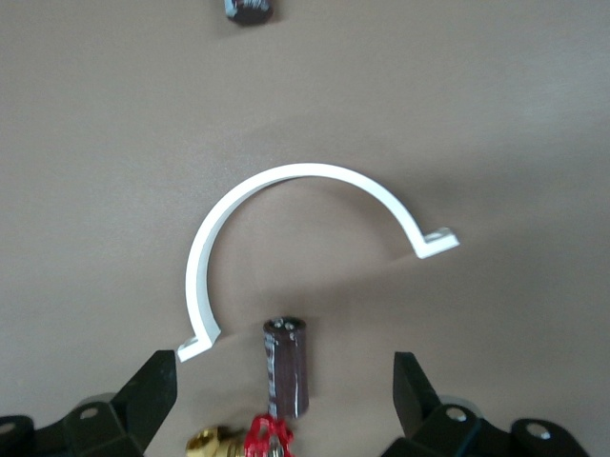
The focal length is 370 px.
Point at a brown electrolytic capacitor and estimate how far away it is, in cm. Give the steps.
Pixel: (284, 332)
Endpoints: (284, 317), (288, 418)
Size in pixels = sqrt((288 - 284)^2 + (418 - 317)^2) = 101 px
Actual size ≈ 6.6 cm
Depth = focal length * actual size / size in pixels = 370 * 6.6 / 101 = 24.2 cm
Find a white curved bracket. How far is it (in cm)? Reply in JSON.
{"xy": [441, 240], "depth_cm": 22.9}
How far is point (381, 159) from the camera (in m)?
0.25
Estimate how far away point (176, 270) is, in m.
0.27
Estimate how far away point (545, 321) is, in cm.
25.5
